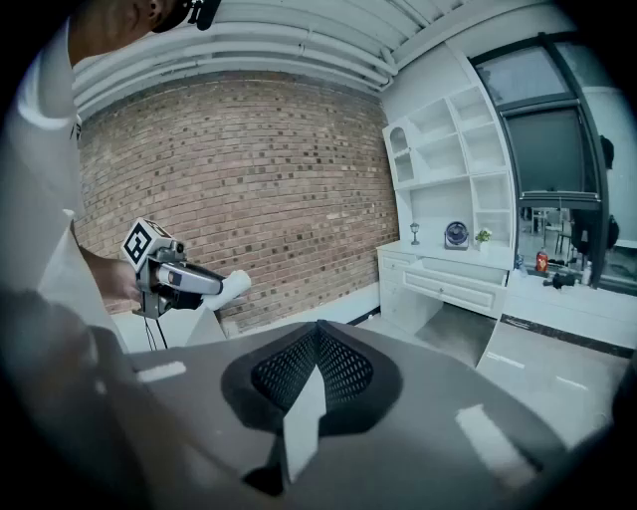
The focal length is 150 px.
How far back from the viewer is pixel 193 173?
75.9cm

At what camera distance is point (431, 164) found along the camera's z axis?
1108 millimetres

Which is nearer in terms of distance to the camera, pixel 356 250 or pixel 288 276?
pixel 288 276

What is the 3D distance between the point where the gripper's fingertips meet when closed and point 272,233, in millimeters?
1002

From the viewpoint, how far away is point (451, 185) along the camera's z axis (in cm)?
104.0

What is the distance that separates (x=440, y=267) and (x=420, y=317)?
0.54 meters

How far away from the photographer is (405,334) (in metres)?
1.15

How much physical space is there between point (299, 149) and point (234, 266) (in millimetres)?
992

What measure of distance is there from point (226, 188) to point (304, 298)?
99.8 cm

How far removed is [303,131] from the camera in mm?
1028

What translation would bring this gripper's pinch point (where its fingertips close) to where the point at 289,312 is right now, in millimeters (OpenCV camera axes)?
(-235, 441, 1053)

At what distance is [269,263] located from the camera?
1.05m

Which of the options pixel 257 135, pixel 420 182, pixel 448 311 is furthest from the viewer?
pixel 448 311

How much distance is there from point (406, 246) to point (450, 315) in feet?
2.94

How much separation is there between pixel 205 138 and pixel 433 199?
1.99 metres

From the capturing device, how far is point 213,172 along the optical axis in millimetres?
816

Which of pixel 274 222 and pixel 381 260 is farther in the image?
pixel 381 260

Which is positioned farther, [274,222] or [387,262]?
[387,262]

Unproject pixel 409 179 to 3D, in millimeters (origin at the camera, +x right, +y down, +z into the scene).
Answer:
(813, -642, 1161)

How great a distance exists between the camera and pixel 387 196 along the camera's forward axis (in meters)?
1.48

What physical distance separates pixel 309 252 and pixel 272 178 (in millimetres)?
613

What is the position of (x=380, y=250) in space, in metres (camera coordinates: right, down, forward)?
(0.545, -0.007, 1.274)

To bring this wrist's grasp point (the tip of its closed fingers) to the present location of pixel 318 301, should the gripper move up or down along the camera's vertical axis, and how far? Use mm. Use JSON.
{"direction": "down", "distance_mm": 379}

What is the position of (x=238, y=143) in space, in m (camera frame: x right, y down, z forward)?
(-0.564, -0.753, 0.851)

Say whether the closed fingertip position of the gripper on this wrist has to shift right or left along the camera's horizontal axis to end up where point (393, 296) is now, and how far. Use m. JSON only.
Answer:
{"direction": "right", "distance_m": 0.672}

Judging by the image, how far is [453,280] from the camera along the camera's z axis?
570 millimetres

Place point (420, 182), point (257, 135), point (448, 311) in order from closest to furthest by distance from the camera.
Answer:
point (257, 135), point (420, 182), point (448, 311)
